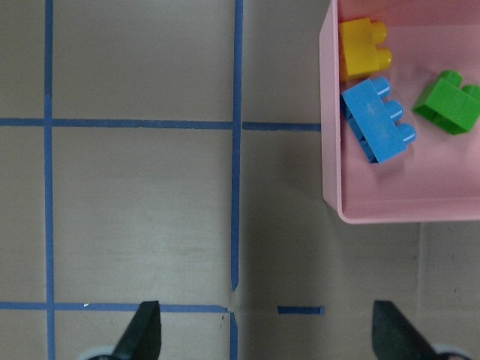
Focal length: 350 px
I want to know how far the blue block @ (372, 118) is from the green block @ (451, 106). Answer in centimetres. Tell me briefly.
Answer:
~9.4 cm
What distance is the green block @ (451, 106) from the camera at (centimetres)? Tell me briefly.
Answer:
Approximately 40.6 cm.
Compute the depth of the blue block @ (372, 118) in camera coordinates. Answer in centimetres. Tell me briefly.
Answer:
About 40.6 cm.
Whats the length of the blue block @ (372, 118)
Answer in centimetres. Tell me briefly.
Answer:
Estimated 9.4 cm.
